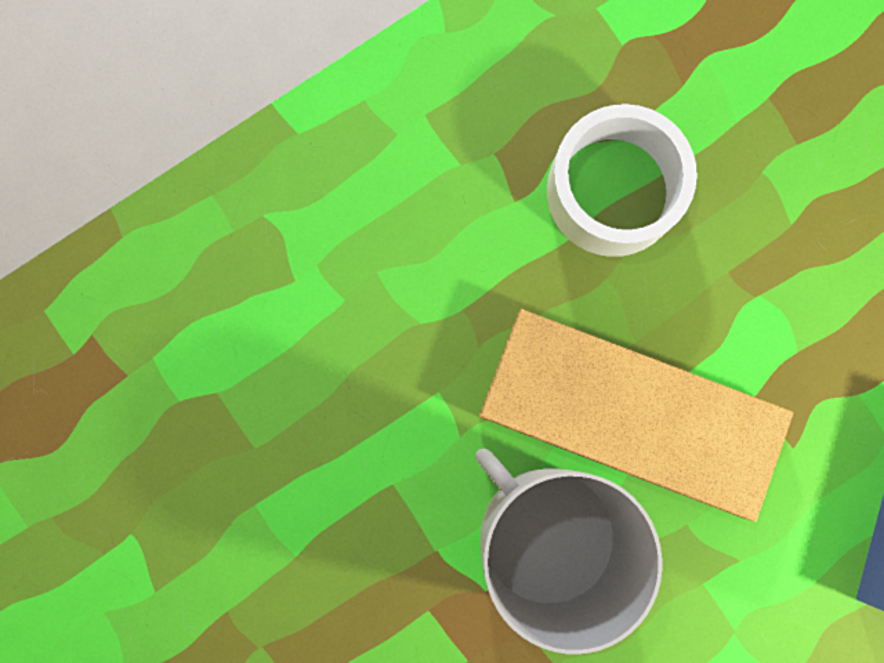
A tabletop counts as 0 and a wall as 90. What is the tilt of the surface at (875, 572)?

~90°.

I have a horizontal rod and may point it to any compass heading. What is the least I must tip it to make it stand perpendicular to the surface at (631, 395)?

~90°.

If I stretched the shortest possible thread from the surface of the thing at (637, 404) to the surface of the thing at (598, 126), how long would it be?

~2in.

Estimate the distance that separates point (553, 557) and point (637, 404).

~5in.

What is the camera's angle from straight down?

~6°.

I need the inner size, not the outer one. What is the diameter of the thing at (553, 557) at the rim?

~4in.

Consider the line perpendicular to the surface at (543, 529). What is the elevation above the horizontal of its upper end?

~90°.

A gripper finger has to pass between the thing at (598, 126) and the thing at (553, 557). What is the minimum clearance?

~6in.

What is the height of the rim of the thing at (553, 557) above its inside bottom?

~5in.

